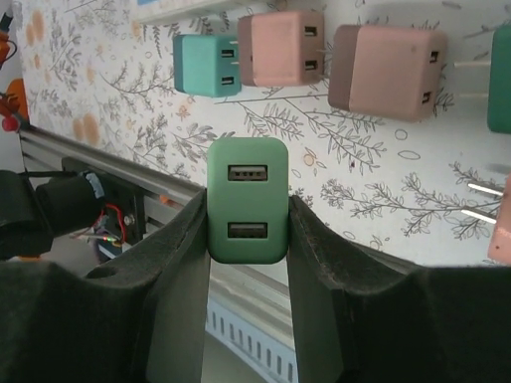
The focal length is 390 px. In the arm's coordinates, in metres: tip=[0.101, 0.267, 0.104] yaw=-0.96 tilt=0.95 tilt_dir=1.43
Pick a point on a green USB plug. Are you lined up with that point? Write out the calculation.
Green USB plug: pixel (248, 175)
Spot straight below the gripper: (377, 155)
Offset right in the picture ≈ 0.016 m (measured in the arm's xy plane; from this camera angle, the point appears left of the landing spot)
Offset up in the picture ≈ 0.019 m (measured in the arm's xy plane; from this camera angle, the point appears below the landing spot)
Picture right, in the arm's axes = (cos(yaw), sin(yaw)) = (cos(-0.96), sin(-0.96)) = (0.574, -0.819)
Picture up, in the arm's axes = (-sin(yaw), cos(yaw)) = (0.819, 0.574)
Move = offset right × picture right + offset up × picture up = 0.016 × (0.574, -0.819) + 0.019 × (0.819, 0.574) = (0.025, -0.002) m
New position = tip + move = (0.101, 0.267) + (0.025, -0.002) = (0.126, 0.265) m
Distance to move = √(0.025² + (-0.002)²) = 0.025 m
Lined up (within 0.02 m)? 0.025 ≥ 0.02, so no
